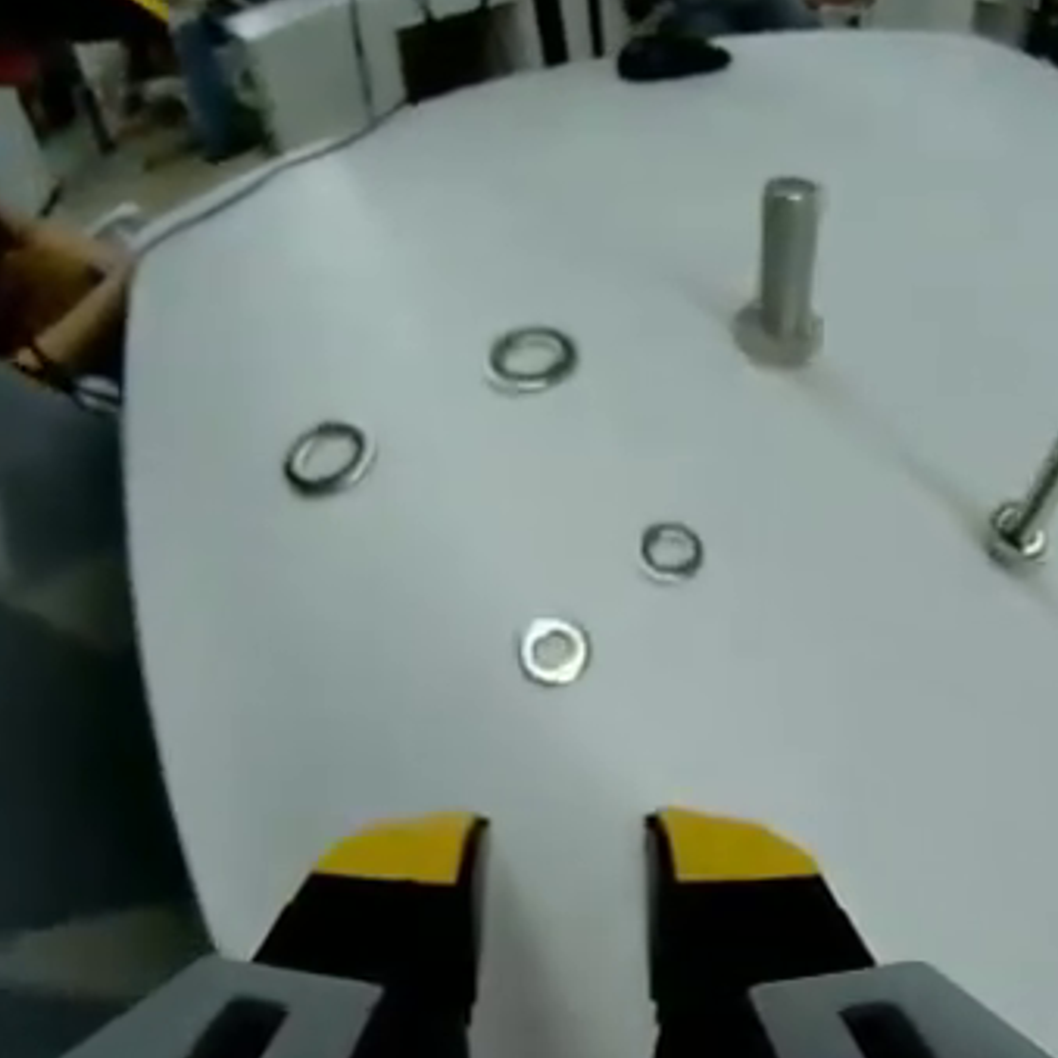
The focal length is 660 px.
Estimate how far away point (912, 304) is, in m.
0.236
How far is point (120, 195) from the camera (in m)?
3.059
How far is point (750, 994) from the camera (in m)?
0.056
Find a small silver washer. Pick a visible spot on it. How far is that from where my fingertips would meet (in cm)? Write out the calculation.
Where the fingertips would meet: at (559, 829), depth ≈ 12.5 cm
Small silver washer: at (522, 341), depth ≈ 24.7 cm
Forward = object depth - fingertip depth = 24.7 - 12.5 = 12.2 cm
Right of the fingertips ≈ -1.0 cm
Down from the fingertips ≈ -13.2 cm
Distance = √(forward² + right² + down²) = √(12.2² + (-1.0)² + (-13.2)²) = 18.0 cm
